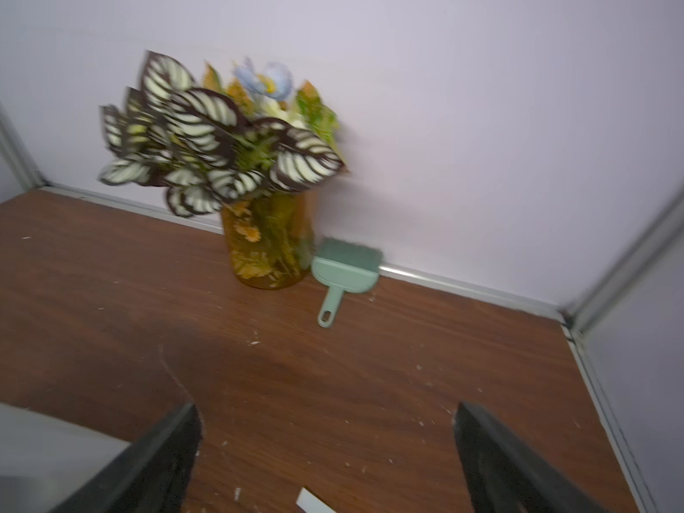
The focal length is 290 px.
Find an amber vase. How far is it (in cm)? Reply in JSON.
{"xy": [266, 223], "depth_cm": 39.8}
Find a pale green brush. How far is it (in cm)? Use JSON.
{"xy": [346, 264], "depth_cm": 52.2}
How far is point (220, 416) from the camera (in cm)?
33.7
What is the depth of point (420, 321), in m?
0.464
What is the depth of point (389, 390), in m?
0.370
